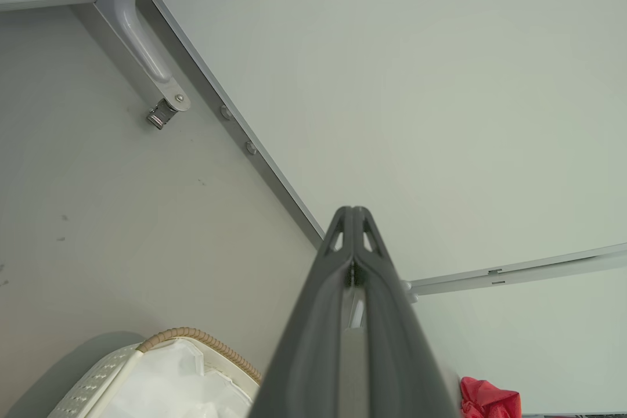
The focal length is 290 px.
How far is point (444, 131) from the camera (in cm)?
57.9
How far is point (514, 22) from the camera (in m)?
0.44
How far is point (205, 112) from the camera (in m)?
0.56
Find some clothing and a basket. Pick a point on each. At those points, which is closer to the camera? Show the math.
Clothing: pixel (489, 400), depth ≈ 55.1 cm
Basket: pixel (147, 377), depth ≈ 31.7 cm
Compare the depths: 31.7 < 55.1
Answer: basket
